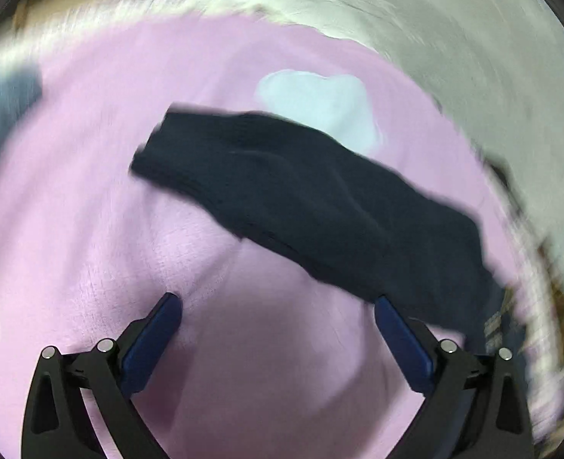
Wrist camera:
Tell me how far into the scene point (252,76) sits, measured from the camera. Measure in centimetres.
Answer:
around 18.9 centimetres
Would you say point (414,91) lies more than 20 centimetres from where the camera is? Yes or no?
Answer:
yes
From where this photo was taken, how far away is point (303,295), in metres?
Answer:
around 0.109 metres
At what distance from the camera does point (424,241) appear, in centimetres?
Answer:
around 15.9 centimetres
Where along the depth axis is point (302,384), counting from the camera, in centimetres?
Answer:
around 8.9 centimetres
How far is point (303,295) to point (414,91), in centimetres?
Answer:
around 42.5 centimetres
